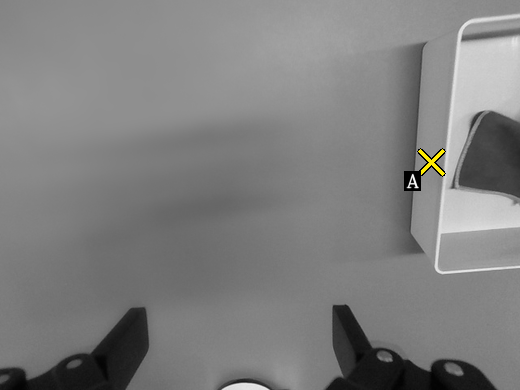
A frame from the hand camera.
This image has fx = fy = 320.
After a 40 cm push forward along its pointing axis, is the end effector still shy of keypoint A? No
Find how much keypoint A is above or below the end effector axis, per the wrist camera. You need 7.5 cm up.
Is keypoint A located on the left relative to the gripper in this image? No
